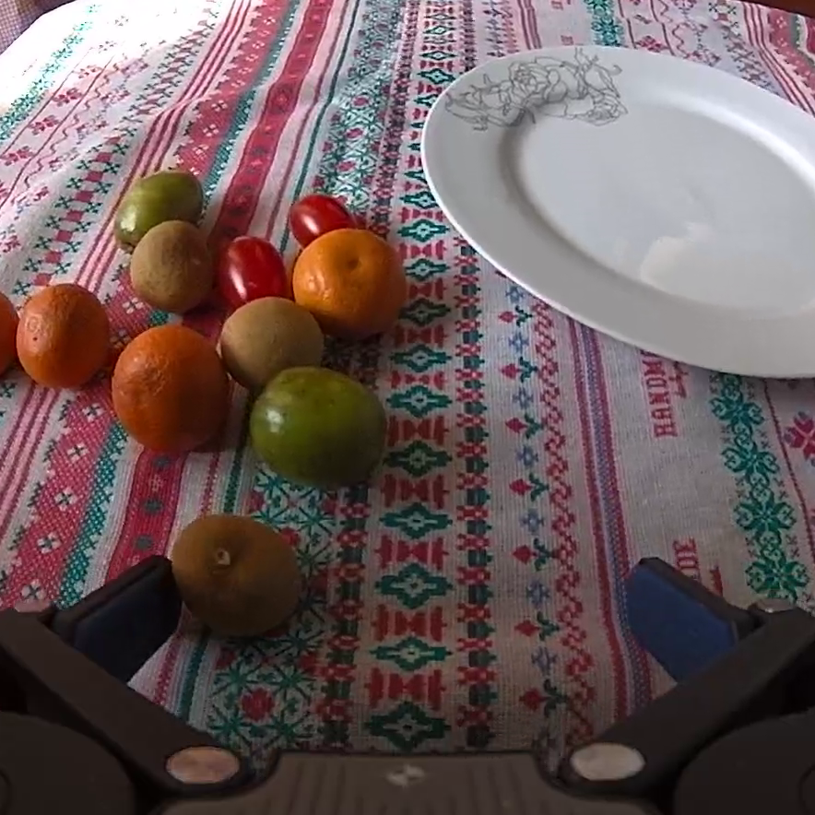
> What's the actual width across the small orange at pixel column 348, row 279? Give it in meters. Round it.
roughly 0.03m
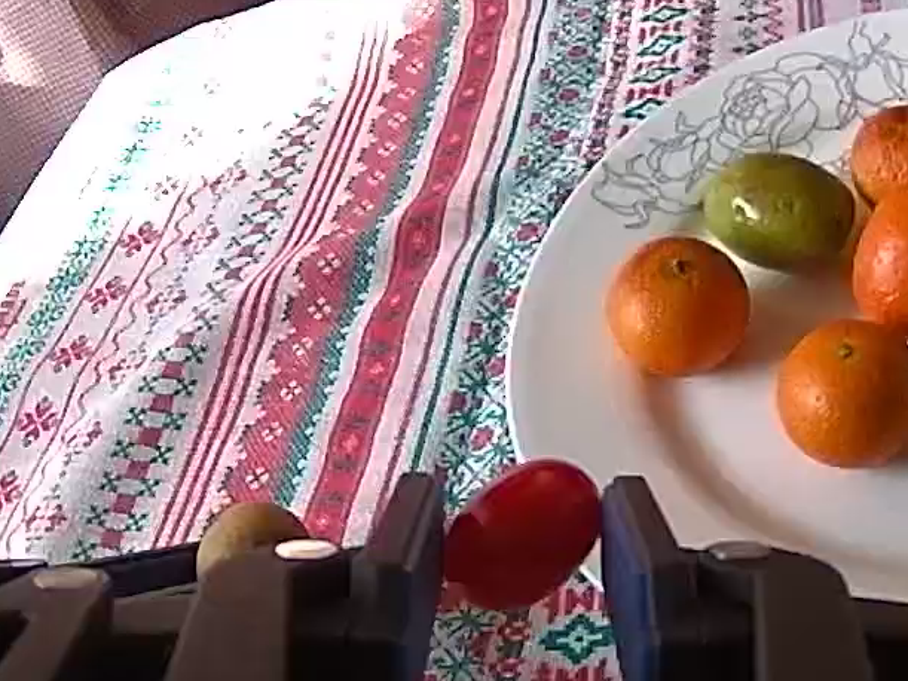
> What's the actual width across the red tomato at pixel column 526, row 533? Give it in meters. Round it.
roughly 0.02m
